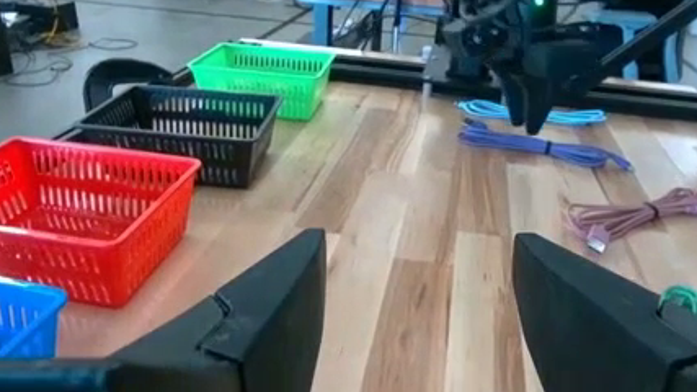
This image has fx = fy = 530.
How far into the scene is pixel (98, 51), counting from the camera, in inches? Just the number.

145.8

Need depth of pixel (340, 116) from the camera. Measure in inches. Just the number.

25.0

how far apart pixel (483, 317) and pixel (497, 87)
Measure in inches. Just the number.

17.6

10 inches — is pixel (497, 87) closer than that to the camera? (yes/no)

No.

How much farther from the camera is pixel (110, 31) than pixel (483, 317), in inches? Just the number.

145.9

what is distance between pixel (291, 281) and pixel (341, 15)
Measure in inches. Just the number.

77.8

